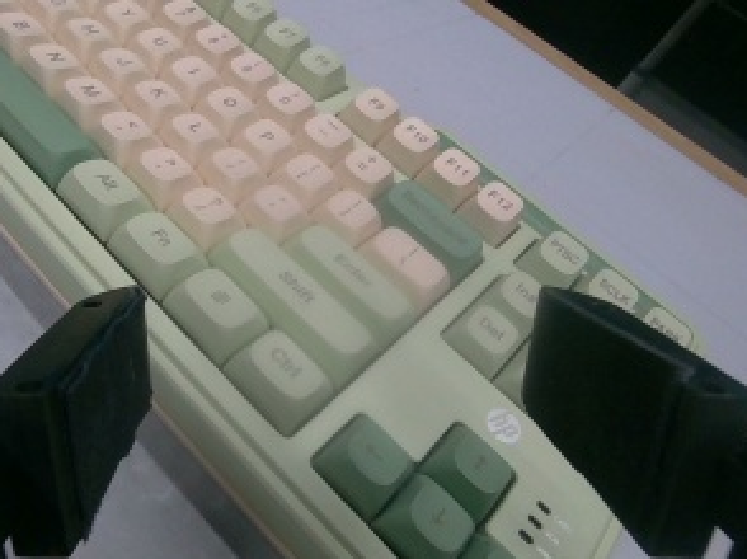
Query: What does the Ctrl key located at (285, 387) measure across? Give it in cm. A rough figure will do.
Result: 2 cm
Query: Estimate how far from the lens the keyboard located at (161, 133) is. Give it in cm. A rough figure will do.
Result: 17 cm
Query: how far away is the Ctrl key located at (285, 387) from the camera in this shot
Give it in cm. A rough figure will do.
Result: 13 cm
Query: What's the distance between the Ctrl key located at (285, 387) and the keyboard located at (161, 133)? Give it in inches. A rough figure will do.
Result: 4 in
